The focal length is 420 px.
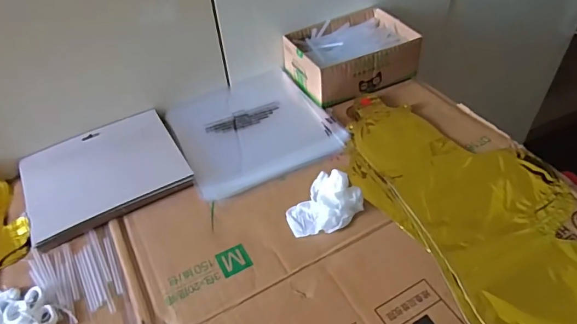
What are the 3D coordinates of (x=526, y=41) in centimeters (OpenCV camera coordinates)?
(70.6, -35.7, 124.7)

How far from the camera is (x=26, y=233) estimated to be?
0.51m

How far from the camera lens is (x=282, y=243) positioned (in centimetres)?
48.1

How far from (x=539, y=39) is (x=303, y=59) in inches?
36.96

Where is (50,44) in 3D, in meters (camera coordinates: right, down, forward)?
(-0.353, -0.175, 0.624)

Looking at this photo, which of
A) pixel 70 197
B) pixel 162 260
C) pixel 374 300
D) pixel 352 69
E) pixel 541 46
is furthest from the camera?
pixel 541 46

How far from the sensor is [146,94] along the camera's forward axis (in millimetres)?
718

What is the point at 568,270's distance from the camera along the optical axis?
17.09 inches

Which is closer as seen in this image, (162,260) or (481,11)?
(162,260)

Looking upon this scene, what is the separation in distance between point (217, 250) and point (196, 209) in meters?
0.07

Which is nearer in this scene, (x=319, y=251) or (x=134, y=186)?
(x=319, y=251)

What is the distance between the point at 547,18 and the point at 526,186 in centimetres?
89.0

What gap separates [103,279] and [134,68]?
37.7 cm

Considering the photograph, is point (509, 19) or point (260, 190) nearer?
point (260, 190)

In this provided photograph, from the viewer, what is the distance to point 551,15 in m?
1.16

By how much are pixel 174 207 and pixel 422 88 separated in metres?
0.43

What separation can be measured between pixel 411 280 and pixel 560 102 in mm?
1419

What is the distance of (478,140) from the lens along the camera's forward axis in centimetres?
58.8

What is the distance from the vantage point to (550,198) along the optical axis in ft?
1.69

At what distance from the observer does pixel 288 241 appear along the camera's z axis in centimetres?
48.2

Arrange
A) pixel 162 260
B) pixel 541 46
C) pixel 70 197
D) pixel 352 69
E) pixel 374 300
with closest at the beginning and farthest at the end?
pixel 374 300 < pixel 162 260 < pixel 70 197 < pixel 352 69 < pixel 541 46

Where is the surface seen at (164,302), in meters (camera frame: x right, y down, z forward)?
(-0.129, 0.147, 0.440)

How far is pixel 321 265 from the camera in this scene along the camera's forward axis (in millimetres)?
460
